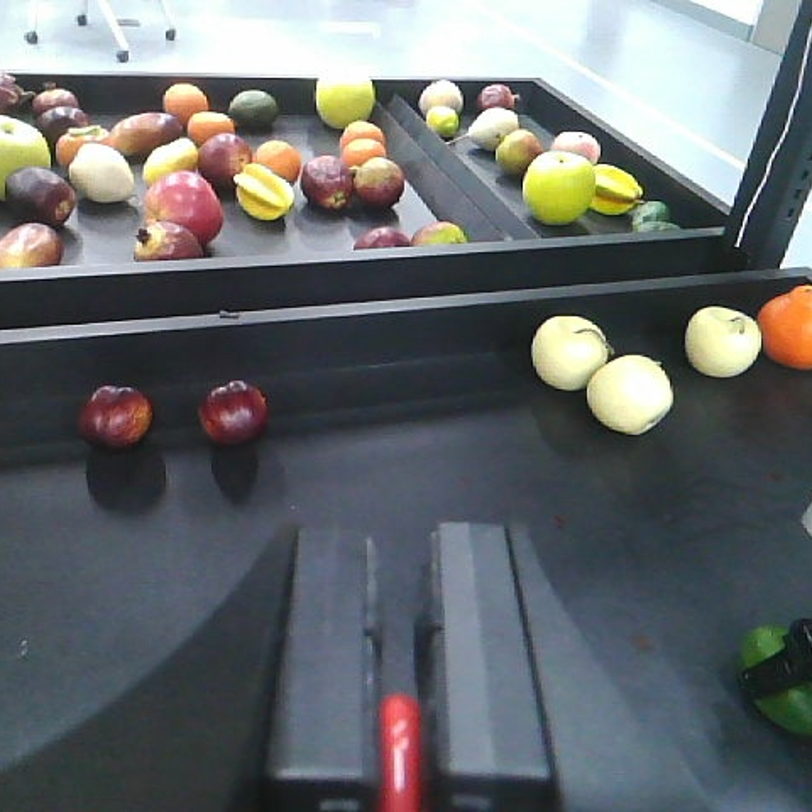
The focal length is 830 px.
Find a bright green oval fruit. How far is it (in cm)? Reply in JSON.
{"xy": [251, 109], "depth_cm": 144.7}
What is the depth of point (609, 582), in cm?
69.5
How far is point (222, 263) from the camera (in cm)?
93.1
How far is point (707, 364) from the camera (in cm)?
94.0
